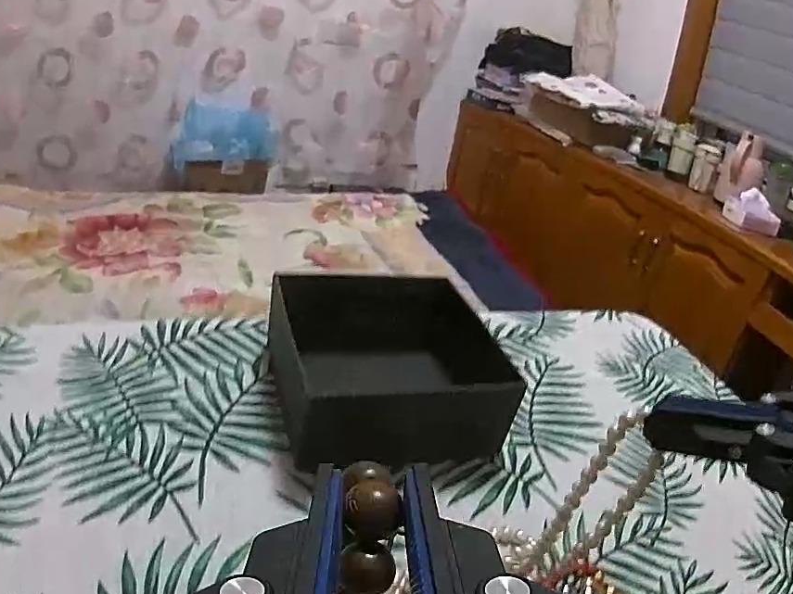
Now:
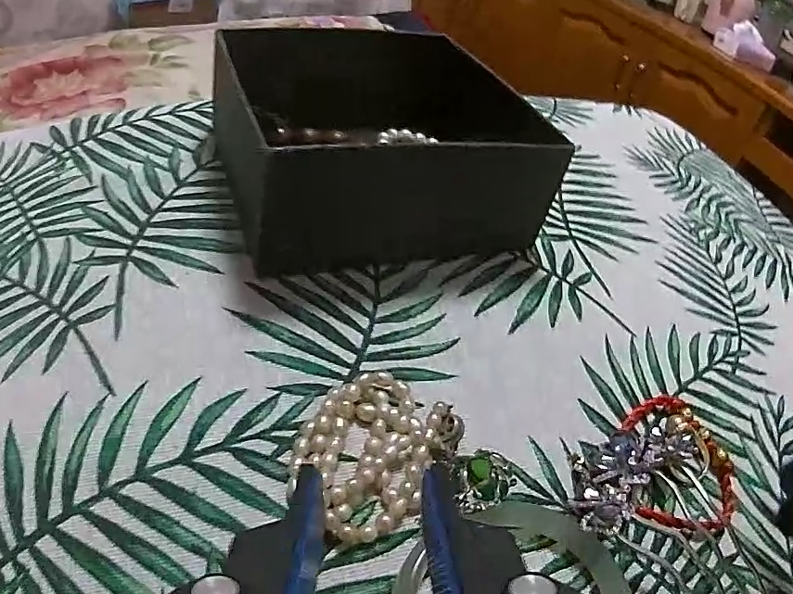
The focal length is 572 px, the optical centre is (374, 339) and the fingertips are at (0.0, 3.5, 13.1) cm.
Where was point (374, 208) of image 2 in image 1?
[381, 431]
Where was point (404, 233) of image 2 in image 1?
[403, 446]
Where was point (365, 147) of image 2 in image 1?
[379, 394]
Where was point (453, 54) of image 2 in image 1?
[455, 298]
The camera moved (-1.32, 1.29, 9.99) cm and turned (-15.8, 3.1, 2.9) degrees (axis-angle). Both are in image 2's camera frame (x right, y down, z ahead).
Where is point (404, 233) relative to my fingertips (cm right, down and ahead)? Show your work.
In image 1: (403, 446)
Lens distortion: too large to triangulate
Depth ≈ 21.8 cm
Right of the camera = (x - centre x) × depth / focal length = (404 - 374) × 21.8 / 572 = 1.1 cm
Down from the camera = (y - centre y) × depth / focal length = (233 - 339) × 21.8 / 572 = -4.0 cm
From the fingertips = (right, down, depth) - fingertips = (1.1, -4.0, 21.8) - (0.0, 3.5, 13.1) = (1.1, -7.5, 8.7) cm
If I closed now, would that point be between the fingertips? no
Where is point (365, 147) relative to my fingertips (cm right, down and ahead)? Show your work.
In image 1: (379, 394)
Lens distortion: too large to triangulate
Depth ≈ 18.1 cm
Right of the camera ≈ -0.3 cm
Down from the camera ≈ -6.3 cm
From the fingertips = (right, down, depth) - fingertips = (-0.3, -6.3, 18.1) - (0.0, 3.5, 13.1) = (-0.3, -9.8, 5.0) cm
If I closed now, would that point be between the fingertips? no
